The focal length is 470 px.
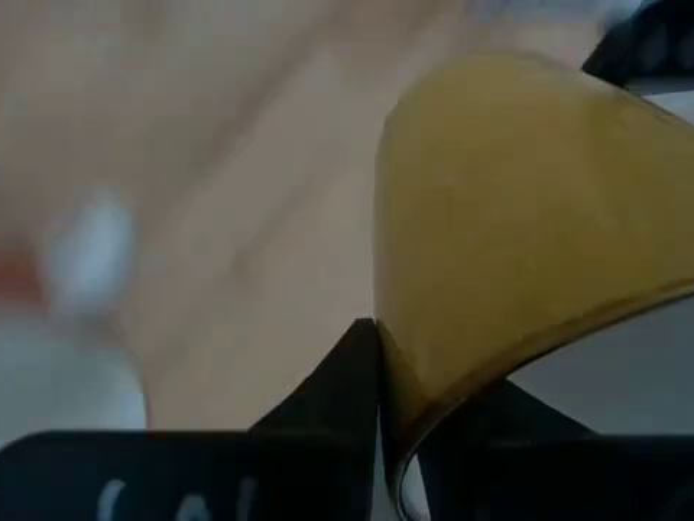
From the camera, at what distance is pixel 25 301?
246 millimetres

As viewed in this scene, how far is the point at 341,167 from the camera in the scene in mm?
335

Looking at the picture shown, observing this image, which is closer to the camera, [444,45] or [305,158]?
[305,158]

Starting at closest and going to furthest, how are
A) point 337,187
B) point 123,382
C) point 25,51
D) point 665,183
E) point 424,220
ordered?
point 665,183 → point 424,220 → point 25,51 → point 123,382 → point 337,187

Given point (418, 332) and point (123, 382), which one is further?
point (123, 382)

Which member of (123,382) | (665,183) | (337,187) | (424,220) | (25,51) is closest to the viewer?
(665,183)

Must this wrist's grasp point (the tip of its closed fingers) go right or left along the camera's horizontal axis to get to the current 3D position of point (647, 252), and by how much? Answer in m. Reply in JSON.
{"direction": "right", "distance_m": 0.031}

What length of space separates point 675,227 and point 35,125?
0.867ft

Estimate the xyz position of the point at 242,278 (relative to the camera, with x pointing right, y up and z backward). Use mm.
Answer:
(-70, -12, -314)

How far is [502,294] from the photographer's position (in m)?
0.07

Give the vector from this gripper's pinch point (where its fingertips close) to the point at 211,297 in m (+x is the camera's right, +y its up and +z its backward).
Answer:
(-0.100, -0.004, -0.196)

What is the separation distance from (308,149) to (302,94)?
0.115 ft

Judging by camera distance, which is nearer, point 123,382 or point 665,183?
point 665,183

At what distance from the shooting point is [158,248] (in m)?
0.28

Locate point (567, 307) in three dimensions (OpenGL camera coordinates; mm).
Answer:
(31, -7, -65)

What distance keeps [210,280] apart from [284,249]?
0.179 ft

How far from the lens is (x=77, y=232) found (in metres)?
0.25

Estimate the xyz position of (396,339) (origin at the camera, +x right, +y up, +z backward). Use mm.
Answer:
(9, -15, -88)

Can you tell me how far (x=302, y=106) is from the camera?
306mm

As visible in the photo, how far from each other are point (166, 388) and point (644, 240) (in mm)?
299

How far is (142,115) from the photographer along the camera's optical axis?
0.26 m

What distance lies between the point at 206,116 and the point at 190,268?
92mm

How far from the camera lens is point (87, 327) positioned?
0.27 meters

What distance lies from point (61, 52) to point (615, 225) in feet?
0.84

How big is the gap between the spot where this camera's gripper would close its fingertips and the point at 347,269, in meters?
0.26

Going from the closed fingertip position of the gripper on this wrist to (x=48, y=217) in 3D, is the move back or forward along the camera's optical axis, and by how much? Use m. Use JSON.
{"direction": "forward", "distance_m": 0.133}

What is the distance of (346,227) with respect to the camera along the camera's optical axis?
1.155 ft
